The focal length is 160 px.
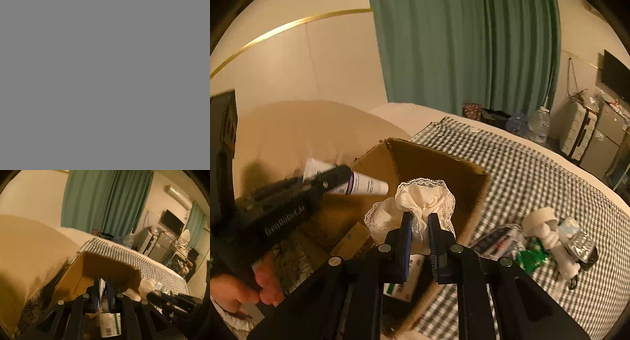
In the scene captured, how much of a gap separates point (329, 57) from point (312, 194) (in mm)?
674

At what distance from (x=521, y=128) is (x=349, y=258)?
1687 millimetres

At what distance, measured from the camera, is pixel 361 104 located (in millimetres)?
687

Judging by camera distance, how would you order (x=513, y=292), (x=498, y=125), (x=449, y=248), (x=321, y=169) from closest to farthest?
1. (x=513, y=292)
2. (x=449, y=248)
3. (x=321, y=169)
4. (x=498, y=125)

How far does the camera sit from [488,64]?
1522mm

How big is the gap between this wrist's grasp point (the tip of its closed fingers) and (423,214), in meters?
0.008

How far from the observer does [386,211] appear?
0.452 ft

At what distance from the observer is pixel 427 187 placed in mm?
138

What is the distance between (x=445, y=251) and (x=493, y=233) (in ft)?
0.870

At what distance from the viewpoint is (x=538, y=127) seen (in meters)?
1.168

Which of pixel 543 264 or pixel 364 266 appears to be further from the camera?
pixel 543 264

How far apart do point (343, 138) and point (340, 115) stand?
101mm

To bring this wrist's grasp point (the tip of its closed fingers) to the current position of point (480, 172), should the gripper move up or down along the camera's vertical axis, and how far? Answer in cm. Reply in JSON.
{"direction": "up", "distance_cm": 4.1}

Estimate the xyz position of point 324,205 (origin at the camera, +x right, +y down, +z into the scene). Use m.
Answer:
(-0.178, 0.055, 0.259)

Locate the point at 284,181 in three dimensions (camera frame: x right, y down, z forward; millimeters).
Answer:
(-141, 6, 124)

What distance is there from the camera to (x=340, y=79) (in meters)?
0.539

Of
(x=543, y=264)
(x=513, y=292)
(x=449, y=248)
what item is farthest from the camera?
(x=543, y=264)

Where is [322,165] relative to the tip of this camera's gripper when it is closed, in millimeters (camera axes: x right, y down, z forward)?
(-98, -47, 11)

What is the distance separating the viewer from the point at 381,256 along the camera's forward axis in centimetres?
7.1

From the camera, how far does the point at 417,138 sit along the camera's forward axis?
0.541 metres

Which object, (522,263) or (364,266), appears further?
(522,263)

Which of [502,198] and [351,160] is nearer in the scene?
[351,160]

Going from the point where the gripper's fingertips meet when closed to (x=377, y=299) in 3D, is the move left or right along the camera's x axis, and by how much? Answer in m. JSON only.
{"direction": "left", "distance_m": 0.017}

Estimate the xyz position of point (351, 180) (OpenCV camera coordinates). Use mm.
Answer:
(-74, 6, 163)

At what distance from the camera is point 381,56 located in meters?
0.652

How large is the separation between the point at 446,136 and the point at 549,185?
1.219 ft

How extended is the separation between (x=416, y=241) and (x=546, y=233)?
295 millimetres
